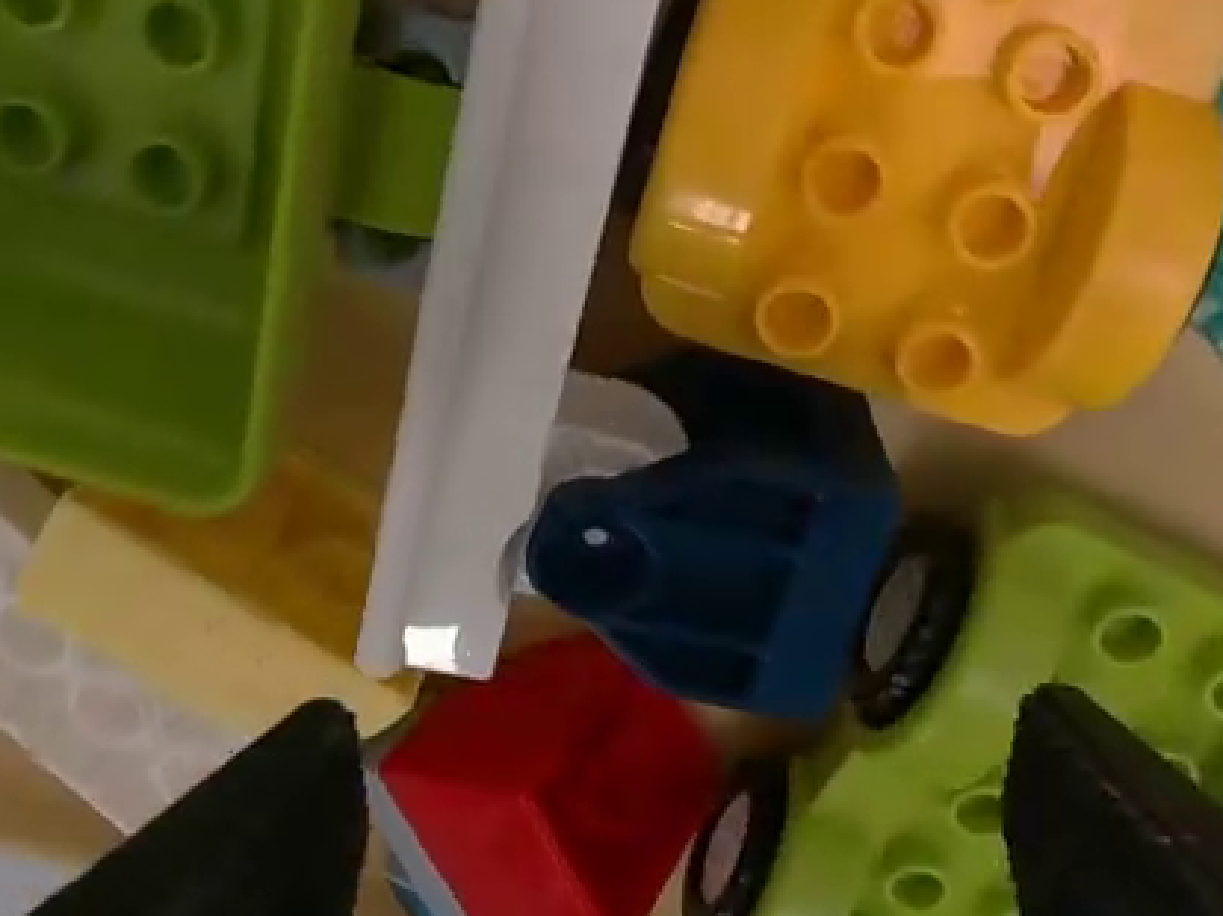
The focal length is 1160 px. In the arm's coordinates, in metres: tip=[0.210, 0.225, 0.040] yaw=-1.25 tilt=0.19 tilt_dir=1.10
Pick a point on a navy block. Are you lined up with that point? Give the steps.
Navy block: pixel (734, 548)
Where the gripper would land: (731, 546)
Gap right in the picture ≈ 0.001 m
Gap up in the picture ≈ 0.000 m
Picture right, in the arm's axes = (cos(yaw), sin(yaw)) = (cos(-1.25), sin(-1.25)) = (0.315, -0.949)
Picture up, in the arm's axes = (-sin(yaw), cos(yaw)) = (0.949, 0.315)
Move = gap right * picture right + gap up * picture up = 0.001 * (0.315, -0.949) + 0.000 * (0.949, 0.315) = (0.000, -0.001) m
Goal = tip + move = (0.210, 0.225) + (0.000, -0.001) = (0.210, 0.224) m
Length of the move = sqrt(0.000^2 + (-0.001)^2) = 0.001 m
Lined up (within 0.02 m)? 0.001 < 0.02, so yes
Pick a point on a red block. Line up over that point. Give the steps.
Red block: pixel (559, 796)
Where the gripper would land: (731, 546)
Gap right in the picture ≈ -0.024 m
Gap up in the picture ≈ -0.046 m
Picture right, in the arm's axes = (cos(yaw), sin(yaw)) = (cos(-1.25), sin(-1.25)) = (0.315, -0.949)
Picture up, in the arm's axes = (-sin(yaw), cos(yaw)) = (0.949, 0.315)
Move = gap right * picture right + gap up * picture up = -0.024 * (0.315, -0.949) + (-0.046) * (0.949, 0.315) = (-0.051, 0.008) m
Goal = tip + move = (0.210, 0.225) + (-0.051, 0.008) = (0.159, 0.233) m
Length of the move = sqrt((-0.051)^2 + 0.008^2) = 0.052 m
Already lined up (within 0.02 m)? 0.052 >= 0.02, so no
